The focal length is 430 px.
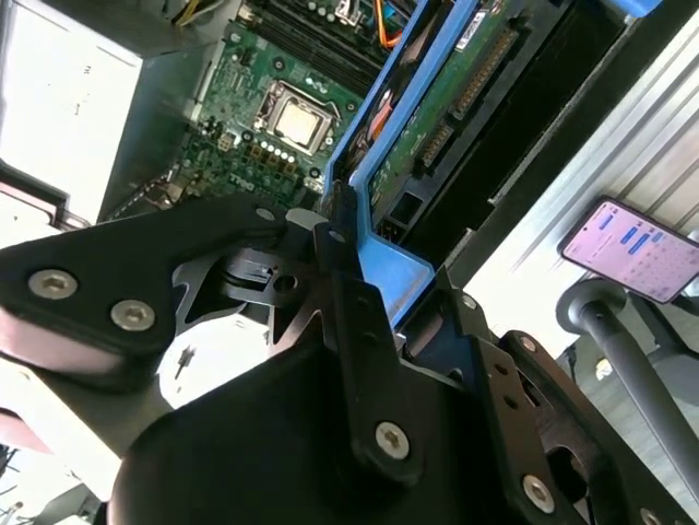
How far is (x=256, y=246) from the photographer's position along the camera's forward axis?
103mm

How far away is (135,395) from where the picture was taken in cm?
6.8

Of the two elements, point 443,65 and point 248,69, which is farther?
point 248,69

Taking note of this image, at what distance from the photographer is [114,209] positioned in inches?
13.40

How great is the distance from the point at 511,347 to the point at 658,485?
0.04 metres

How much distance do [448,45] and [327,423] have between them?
117 mm

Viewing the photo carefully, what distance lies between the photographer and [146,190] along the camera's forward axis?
0.40 m

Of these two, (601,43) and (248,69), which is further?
(248,69)

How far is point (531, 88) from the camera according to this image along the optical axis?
11.5 cm

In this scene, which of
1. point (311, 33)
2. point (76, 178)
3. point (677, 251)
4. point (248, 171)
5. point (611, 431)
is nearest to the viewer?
point (611, 431)

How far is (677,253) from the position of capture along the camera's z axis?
473mm

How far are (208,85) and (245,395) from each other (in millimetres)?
402

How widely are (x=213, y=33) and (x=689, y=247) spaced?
54.0cm

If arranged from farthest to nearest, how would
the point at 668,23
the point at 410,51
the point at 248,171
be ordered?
the point at 248,171 > the point at 668,23 > the point at 410,51

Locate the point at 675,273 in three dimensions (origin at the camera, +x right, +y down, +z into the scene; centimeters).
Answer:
(37.2, 1.6, 48.6)

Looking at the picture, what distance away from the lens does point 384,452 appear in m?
0.06

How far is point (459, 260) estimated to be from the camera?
0.997ft

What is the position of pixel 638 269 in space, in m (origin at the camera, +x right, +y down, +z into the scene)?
(0.328, 0.011, 0.484)

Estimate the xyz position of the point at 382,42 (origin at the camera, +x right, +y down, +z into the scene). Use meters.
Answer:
(0.028, -0.177, 0.351)

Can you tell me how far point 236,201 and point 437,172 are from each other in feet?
0.20

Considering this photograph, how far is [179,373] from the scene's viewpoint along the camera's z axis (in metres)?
0.57

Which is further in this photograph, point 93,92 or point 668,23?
point 93,92

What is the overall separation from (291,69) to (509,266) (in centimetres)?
32.0
